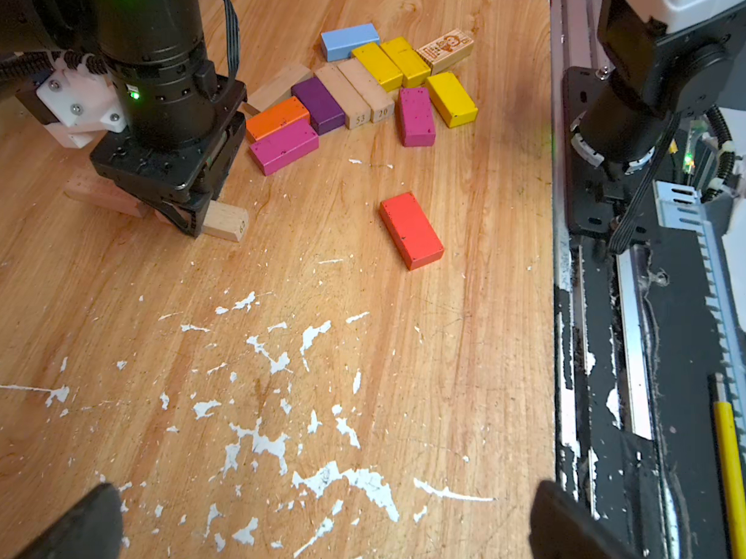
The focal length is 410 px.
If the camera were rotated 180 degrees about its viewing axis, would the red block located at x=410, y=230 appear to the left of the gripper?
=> Yes
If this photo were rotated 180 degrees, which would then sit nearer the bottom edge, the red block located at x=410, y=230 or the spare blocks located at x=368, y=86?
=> The spare blocks
